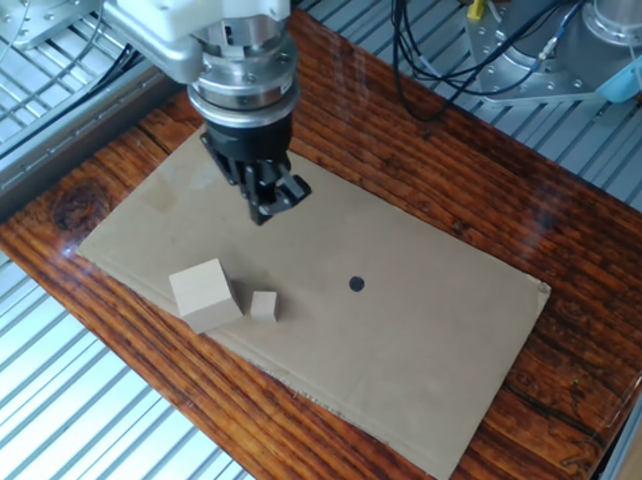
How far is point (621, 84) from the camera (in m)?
0.863
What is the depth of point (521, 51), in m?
0.994
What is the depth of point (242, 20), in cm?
43.6
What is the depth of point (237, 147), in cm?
52.3
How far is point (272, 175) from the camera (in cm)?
56.0
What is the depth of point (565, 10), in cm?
89.5
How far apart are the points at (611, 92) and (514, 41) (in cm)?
19.4
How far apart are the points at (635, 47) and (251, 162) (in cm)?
54.9
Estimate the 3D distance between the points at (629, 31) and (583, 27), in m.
0.069
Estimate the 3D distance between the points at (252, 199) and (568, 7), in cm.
55.6
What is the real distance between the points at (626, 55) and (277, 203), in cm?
53.6
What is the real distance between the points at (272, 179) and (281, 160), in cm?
2.1
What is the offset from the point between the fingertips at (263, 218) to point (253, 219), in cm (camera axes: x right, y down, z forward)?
-0.7, 0.2, -1.0
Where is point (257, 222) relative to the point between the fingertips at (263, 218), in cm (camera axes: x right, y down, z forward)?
-0.2, 0.5, -1.4
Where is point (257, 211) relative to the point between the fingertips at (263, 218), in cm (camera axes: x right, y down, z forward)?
0.1, -0.6, -2.8
